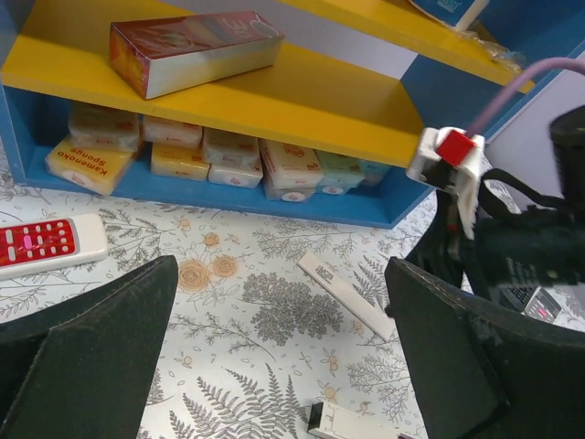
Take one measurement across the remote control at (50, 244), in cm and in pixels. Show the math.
True size ≈ 5.0 cm
Opposite edges: (46, 221), (55, 269)
Size in the image = √((55 - 46)² + (269 - 221)²) = 49 px
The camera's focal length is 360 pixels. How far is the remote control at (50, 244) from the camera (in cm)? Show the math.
Depth = focal length × true size / size in the image = 360 × 5.0 / 49 = 36.7 cm
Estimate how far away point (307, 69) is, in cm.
47.7
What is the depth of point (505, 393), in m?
0.070
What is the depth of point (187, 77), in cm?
34.5
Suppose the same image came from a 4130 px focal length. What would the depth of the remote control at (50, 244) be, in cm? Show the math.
Depth = focal length × true size / size in the image = 4130 × 5.0 / 49 = 421.4 cm
